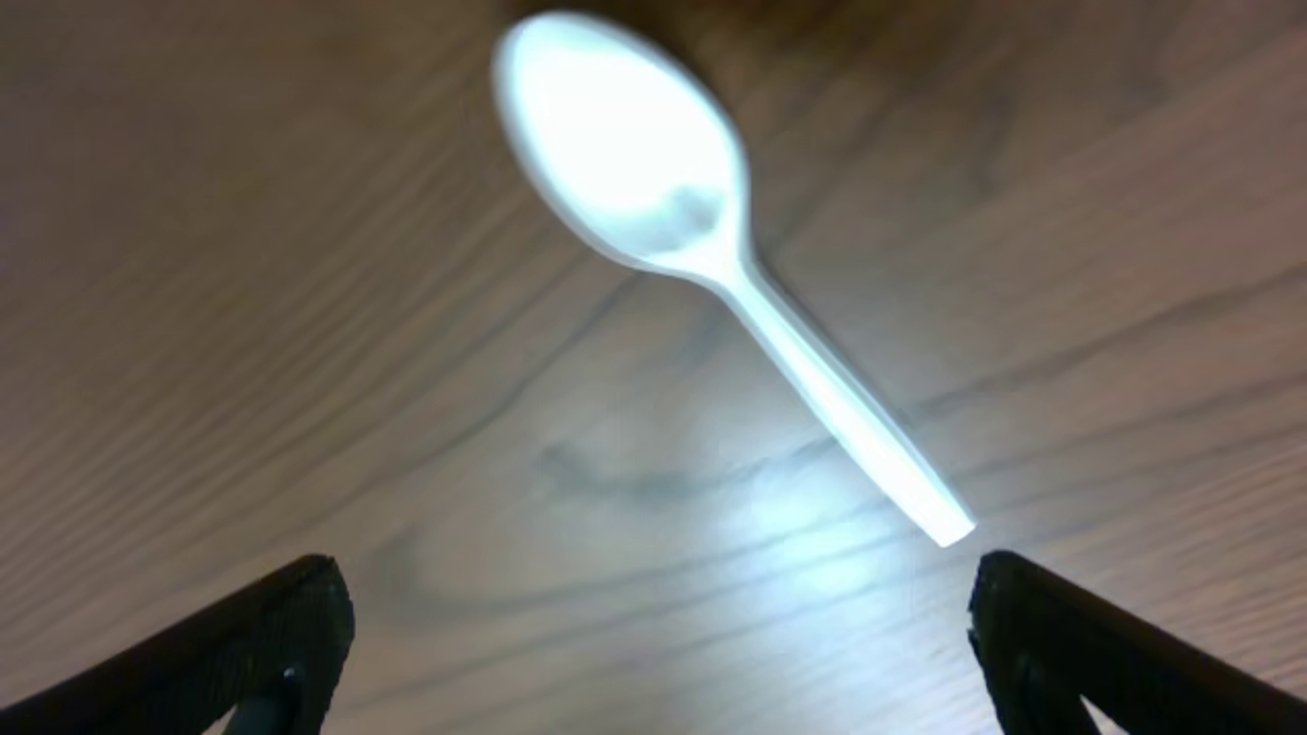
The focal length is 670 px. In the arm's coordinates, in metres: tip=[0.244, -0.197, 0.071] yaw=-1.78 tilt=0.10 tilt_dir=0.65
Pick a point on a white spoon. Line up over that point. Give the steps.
White spoon: pixel (623, 139)
Going straight down, the gripper lands at: (672, 387)
Error right in the image: about -0.011 m
Error up in the image: about 0.061 m
Image right, in the arm's axes = (cos(yaw), sin(yaw)) = (cos(-1.78), sin(-1.78)) = (-0.208, -0.978)
Image up, in the arm's axes = (-sin(yaw), cos(yaw)) = (0.978, -0.208)
Move = error right * image right + error up * image up = -0.011 * (-0.208, -0.978) + 0.061 * (0.978, -0.208) = (0.062, -0.002) m
Target = tip + move = (0.244, -0.197) + (0.062, -0.002) = (0.306, -0.199) m
Length of the move = sqrt(0.062^2 + (-0.002)^2) = 0.062 m
Already lined up (within 0.02 m)? 0.062 >= 0.02, so no
